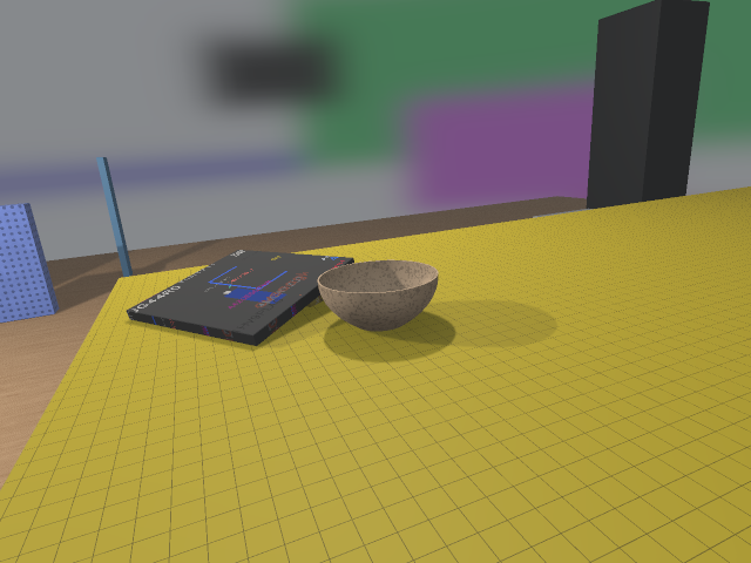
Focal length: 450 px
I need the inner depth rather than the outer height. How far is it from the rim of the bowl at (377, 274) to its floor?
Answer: 34 millimetres
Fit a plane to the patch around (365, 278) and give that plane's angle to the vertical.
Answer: 23°
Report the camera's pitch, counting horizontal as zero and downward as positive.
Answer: 16°
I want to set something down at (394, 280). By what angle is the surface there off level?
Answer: 62°
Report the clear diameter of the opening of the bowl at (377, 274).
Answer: 99 millimetres
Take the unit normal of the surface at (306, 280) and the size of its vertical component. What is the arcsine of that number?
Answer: 80°
